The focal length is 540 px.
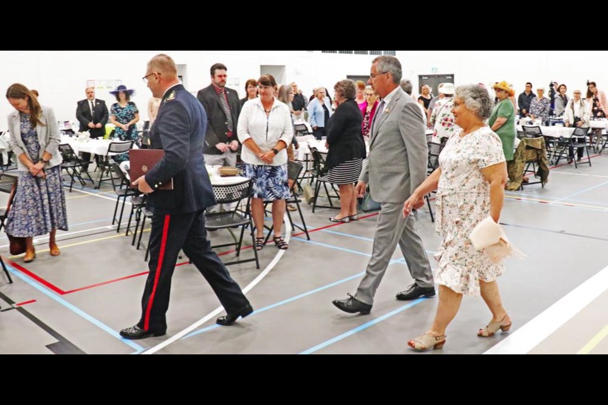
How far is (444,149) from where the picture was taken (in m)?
3.00

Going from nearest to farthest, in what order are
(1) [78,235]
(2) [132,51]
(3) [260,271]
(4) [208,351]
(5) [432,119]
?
(4) [208,351] → (3) [260,271] → (1) [78,235] → (5) [432,119] → (2) [132,51]

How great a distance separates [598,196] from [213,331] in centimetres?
626

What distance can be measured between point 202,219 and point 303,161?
472cm

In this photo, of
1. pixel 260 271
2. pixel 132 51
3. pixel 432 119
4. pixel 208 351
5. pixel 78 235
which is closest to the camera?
pixel 208 351

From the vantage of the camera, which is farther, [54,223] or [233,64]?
[233,64]

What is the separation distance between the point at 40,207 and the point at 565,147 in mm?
9472

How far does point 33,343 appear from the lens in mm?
3297

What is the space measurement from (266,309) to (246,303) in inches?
14.1

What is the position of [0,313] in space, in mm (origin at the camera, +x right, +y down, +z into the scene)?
(-2128, 781, 3785)

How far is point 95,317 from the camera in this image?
12.1 feet

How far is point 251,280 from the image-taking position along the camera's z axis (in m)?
4.38

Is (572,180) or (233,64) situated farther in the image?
(233,64)

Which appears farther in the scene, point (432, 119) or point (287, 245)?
point (432, 119)

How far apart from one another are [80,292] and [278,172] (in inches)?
80.1

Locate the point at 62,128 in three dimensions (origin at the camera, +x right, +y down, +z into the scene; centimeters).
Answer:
(-539, -166, 1202)

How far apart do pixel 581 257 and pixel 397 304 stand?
2.06m

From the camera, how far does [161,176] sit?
2.98m

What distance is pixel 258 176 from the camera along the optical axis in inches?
202

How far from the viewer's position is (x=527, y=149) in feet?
27.3

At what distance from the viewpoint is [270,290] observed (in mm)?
4168

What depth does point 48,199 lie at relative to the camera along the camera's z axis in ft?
16.5

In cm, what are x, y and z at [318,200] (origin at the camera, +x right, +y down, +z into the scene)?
(21, -2, 761)
